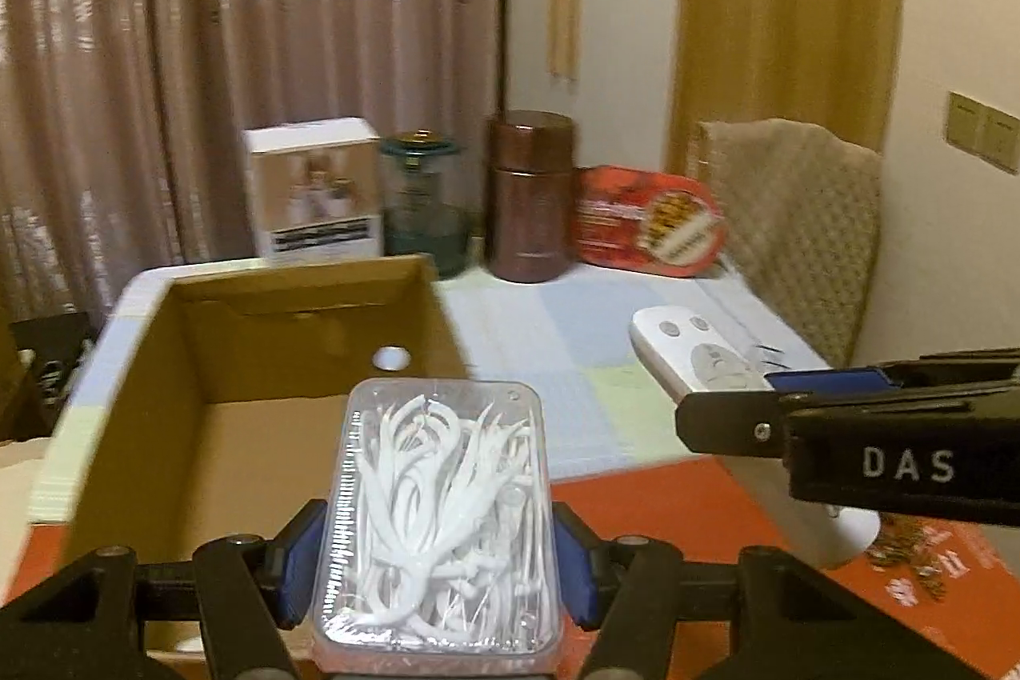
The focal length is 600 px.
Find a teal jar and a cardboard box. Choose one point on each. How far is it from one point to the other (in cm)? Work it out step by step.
Teal jar: at (426, 219), depth ≈ 67.6 cm
Cardboard box: at (311, 175), depth ≈ 59.9 cm
Offset across the image ≈ 12.4 cm
Depth offset = 67.6 - 59.9 = 7.7 cm
Straight-line distance = √(offset across the image² + depth offset²) = √(12.4² + 7.7²) = 14.6 cm
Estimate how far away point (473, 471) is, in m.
0.146
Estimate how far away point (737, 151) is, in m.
0.742
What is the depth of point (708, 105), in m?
0.750
